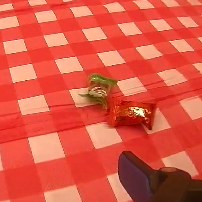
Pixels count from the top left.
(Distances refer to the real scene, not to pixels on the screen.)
The segment joining the spot at (178,47) and the spot at (131,107) has a length of 15.3cm.
The segment joining the table at (8,41) and the spot at (172,36) has a length of 23.0cm.
The segment joining the spot at (169,41) and the spot at (69,59) has a length of 14.9cm.
The segment joining the spot at (62,28) and the spot at (181,73) has a length of 17.2cm.
The spot at (178,47) lies at roughly 38.6cm from the camera.
